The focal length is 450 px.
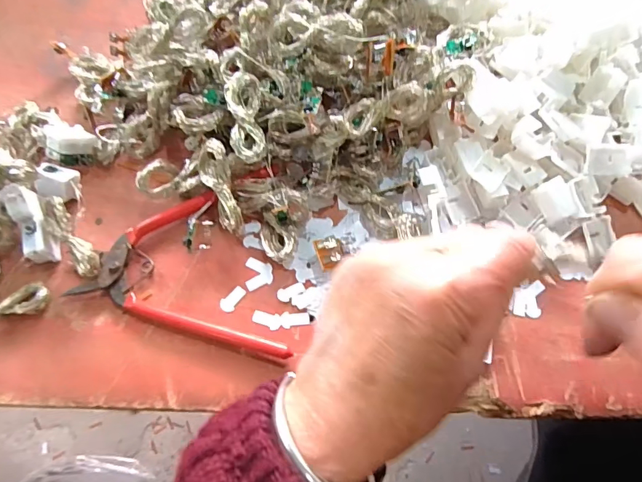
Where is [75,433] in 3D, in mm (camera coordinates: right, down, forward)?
(-413, 323, 755)

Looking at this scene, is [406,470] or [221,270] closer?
[221,270]

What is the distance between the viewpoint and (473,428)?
0.75 m

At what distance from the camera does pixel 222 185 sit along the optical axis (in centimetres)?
28.8

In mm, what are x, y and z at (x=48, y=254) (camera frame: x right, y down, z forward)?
(-173, 9, 284)

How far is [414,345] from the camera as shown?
6.25 inches

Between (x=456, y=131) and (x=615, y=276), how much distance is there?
0.590ft

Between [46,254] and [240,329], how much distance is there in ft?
0.44

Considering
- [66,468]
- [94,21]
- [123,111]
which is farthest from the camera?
[66,468]

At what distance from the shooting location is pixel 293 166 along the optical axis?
1.052ft

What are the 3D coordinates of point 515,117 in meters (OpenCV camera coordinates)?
(0.131, -0.084, 0.303)

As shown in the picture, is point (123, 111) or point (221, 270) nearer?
point (221, 270)

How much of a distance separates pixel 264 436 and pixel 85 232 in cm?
20.0

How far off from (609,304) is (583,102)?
0.725 feet

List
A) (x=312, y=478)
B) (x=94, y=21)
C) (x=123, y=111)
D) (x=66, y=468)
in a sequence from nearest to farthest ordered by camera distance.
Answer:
(x=312, y=478) < (x=123, y=111) < (x=94, y=21) < (x=66, y=468)

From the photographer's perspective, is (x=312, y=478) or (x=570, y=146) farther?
(x=570, y=146)

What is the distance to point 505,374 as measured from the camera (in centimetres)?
26.0

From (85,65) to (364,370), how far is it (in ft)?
1.01

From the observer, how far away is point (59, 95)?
35.5 cm

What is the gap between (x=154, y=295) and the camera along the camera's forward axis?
0.28m

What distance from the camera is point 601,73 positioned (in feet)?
1.02

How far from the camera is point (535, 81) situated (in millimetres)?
309

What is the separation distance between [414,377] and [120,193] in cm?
24.7
